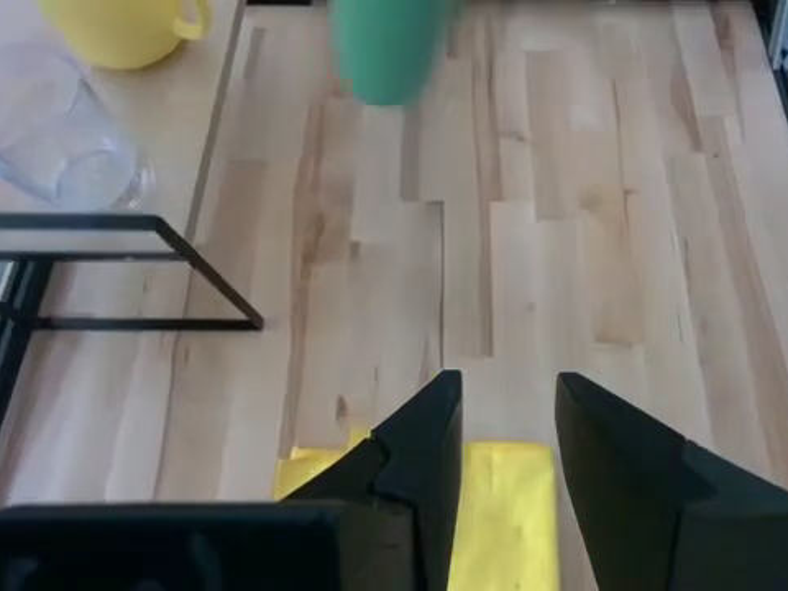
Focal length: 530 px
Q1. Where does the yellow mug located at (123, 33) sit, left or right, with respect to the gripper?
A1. It's left for the yellow mug located at (123, 33).

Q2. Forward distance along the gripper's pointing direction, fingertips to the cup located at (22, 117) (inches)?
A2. 8.6 inches.

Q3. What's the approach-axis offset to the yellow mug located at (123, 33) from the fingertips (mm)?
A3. Around 294 millimetres to go.

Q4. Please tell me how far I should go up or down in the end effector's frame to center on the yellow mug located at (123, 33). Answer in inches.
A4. Shift 4.1 inches up.

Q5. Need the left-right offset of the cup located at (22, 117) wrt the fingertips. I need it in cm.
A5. Estimate: 26.0 centimetres to the left.

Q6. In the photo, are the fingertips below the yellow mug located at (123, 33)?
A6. Yes.

